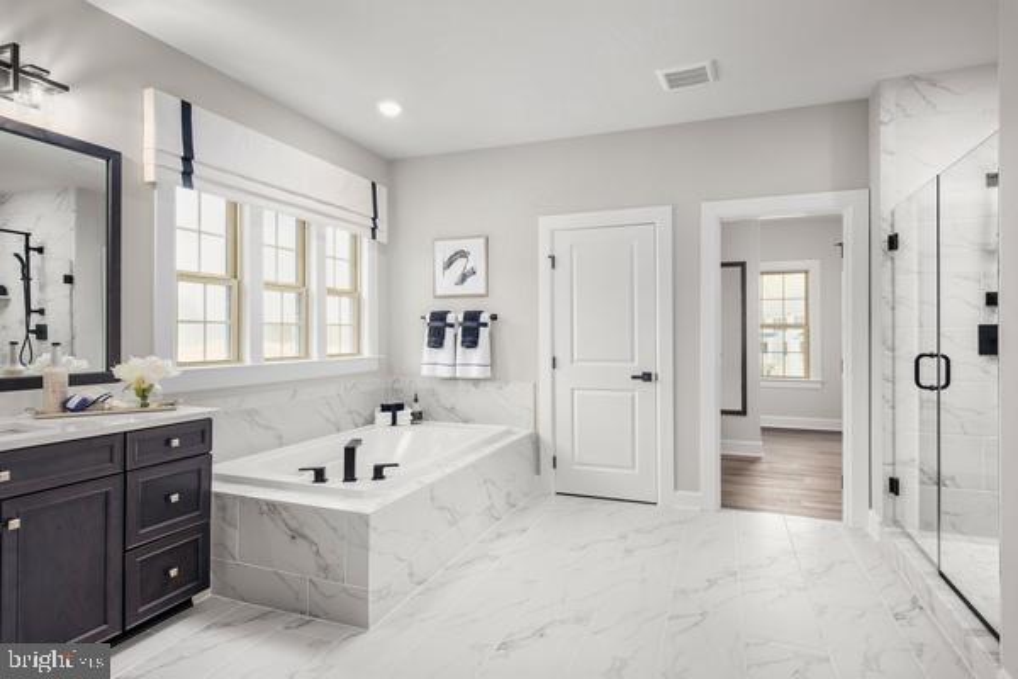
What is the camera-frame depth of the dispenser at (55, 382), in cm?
220.9
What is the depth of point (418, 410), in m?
4.430
